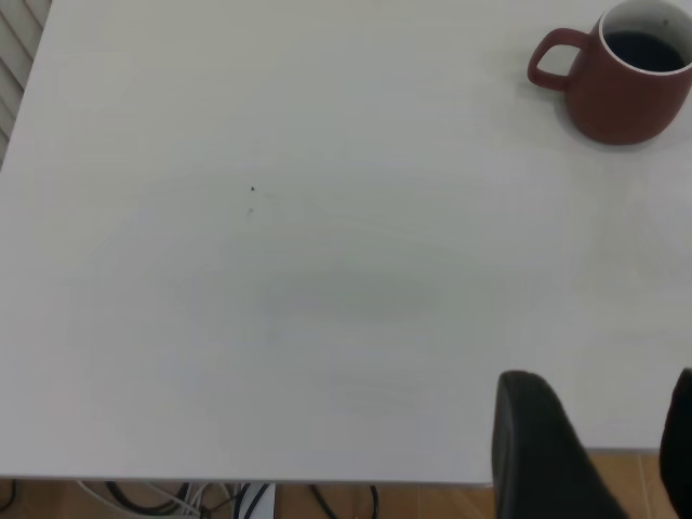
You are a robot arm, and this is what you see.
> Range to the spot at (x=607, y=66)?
The camera is 51.4 cm from the spot at (x=607, y=66).
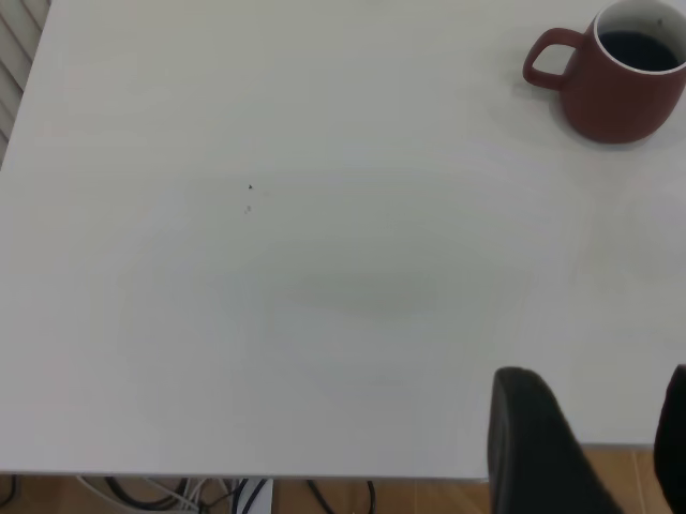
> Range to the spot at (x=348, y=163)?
The camera is 57.3 cm from the spot at (x=348, y=163).
